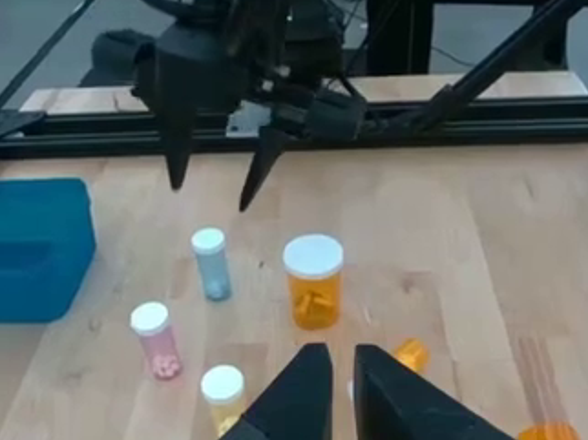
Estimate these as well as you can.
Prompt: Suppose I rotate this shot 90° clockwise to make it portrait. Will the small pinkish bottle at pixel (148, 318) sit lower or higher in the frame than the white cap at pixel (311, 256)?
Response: Higher.

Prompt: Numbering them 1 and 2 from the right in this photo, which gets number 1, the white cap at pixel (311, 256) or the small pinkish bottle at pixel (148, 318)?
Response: The white cap.

